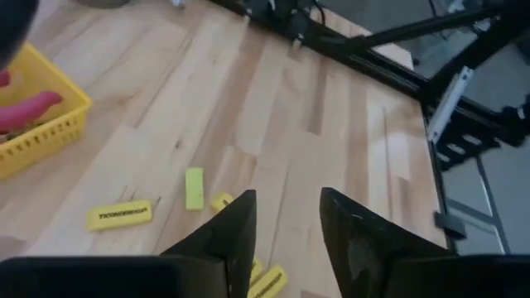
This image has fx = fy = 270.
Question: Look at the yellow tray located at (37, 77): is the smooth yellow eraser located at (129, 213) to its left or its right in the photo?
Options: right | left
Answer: right

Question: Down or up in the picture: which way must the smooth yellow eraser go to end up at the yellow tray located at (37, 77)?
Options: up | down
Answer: up

